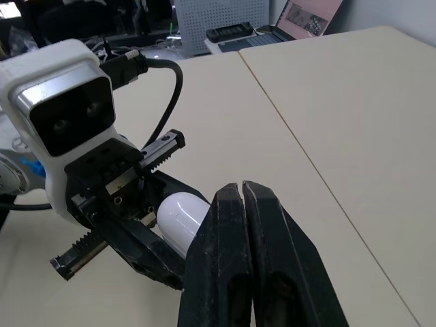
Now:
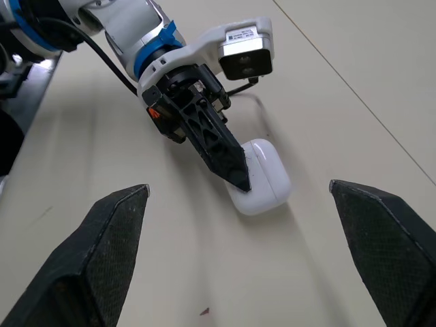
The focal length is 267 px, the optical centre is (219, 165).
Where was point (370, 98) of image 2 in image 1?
[328, 178]
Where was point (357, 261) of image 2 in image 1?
on the gripper
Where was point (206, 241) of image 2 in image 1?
out of view
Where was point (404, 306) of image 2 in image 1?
on the gripper
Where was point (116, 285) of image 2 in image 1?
on the gripper
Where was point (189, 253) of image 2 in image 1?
out of view
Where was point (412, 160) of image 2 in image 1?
[366, 256]
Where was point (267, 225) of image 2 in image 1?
out of view
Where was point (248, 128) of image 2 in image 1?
hidden
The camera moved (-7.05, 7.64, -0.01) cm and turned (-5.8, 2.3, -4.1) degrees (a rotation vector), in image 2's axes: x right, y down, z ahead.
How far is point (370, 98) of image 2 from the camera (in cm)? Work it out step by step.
Same point in image 1: (328, 178)
Lens distortion: small
Corrected for the turn = (328, 178) rotated by (5.8, -2.3, 4.1) degrees = (315, 158)
Shift in y = 158 − 98 = 60 px
Pixels from centre = 158 − 165 = -7 px
Depth = (focal length × move down − pixels from centre × move ahead) ÷ shift = (267 × 7.64 − (-7) × (-0.01)) ÷ 60 = (2039.88 − 0.07) ÷ 60 = 2039.81 ÷ 60 = 34.0 cm
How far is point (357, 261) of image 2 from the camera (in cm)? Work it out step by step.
Same point in image 1: it moves with the camera, so can't triangulate
Depth by eye ≈ 8.5 cm
